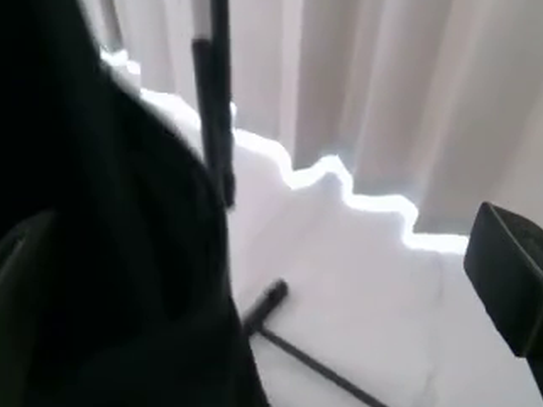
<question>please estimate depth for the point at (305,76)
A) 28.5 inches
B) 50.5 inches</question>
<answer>B)</answer>
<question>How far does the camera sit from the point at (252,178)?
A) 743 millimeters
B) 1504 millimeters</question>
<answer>B)</answer>
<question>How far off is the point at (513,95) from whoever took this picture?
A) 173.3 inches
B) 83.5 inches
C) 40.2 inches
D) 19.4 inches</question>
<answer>C)</answer>
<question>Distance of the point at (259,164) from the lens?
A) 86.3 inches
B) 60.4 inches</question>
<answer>B)</answer>
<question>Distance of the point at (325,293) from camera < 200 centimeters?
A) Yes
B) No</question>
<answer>A)</answer>
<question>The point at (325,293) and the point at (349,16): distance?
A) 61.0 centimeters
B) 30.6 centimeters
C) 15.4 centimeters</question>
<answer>A)</answer>
